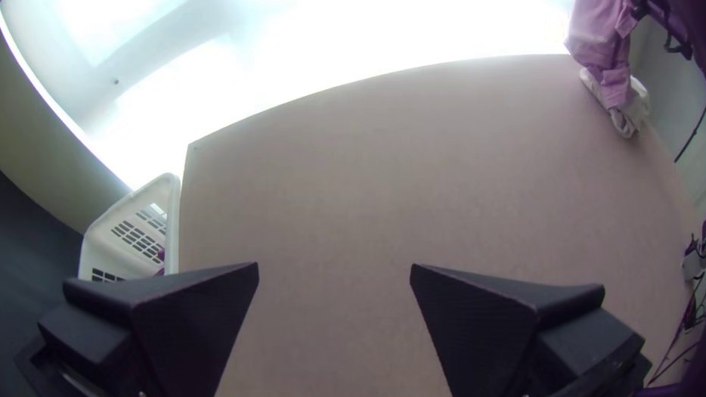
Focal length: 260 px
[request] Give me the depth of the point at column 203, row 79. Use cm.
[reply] 49.7 centimetres
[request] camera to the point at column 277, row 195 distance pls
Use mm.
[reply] 357 millimetres
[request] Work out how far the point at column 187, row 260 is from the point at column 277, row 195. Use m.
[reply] 0.169 metres
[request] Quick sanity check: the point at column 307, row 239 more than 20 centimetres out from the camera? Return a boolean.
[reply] true
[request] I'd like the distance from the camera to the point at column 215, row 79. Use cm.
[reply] 51.0 centimetres
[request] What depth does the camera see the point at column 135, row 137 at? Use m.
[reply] 0.520 metres
